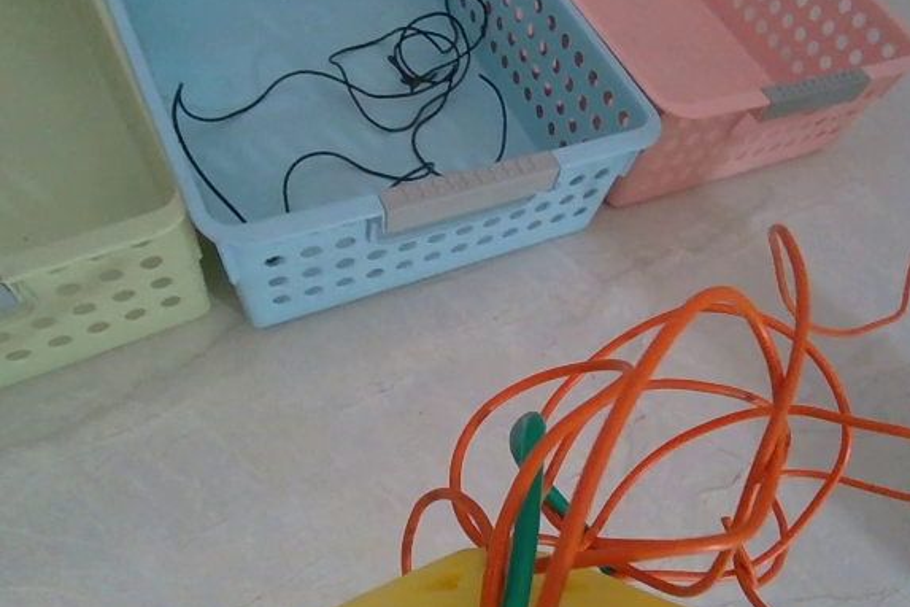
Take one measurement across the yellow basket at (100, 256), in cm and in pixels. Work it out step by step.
Real size ≈ 14.3 cm
Opposite edges: (104, 8), (104, 350)
Size in the image = 350 − 8 = 342 px
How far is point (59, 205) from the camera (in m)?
0.300
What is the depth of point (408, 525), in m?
0.254
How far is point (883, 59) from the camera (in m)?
0.389
